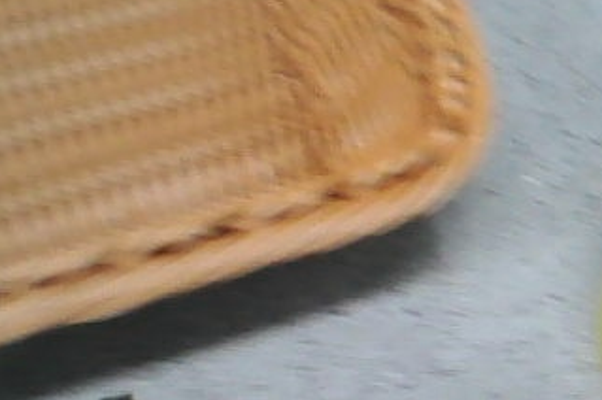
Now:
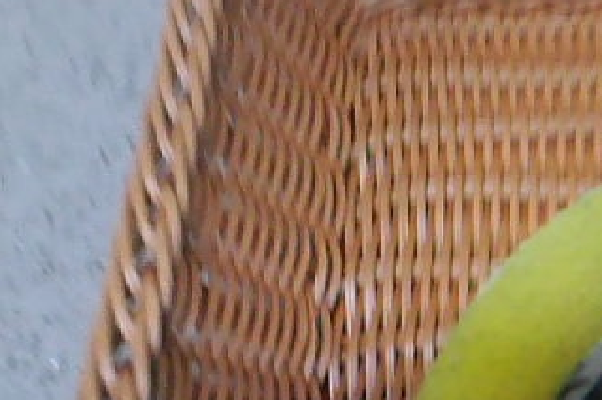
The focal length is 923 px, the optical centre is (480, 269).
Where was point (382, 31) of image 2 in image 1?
out of view
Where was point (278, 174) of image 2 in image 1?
out of view
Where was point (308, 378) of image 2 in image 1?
out of view
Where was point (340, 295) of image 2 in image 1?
out of view
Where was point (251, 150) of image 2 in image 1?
out of view
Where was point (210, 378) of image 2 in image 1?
out of view
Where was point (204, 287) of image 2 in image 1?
out of view
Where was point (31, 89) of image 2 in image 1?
out of view
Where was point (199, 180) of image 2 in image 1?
out of view
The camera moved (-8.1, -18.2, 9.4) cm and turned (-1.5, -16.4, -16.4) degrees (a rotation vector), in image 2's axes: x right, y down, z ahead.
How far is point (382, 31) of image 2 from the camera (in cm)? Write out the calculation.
Same point in image 1: out of view, so can't triangulate
Depth ≈ 29.7 cm
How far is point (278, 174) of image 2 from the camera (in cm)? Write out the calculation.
Same point in image 1: out of view, so can't triangulate
Depth ≈ 24.6 cm
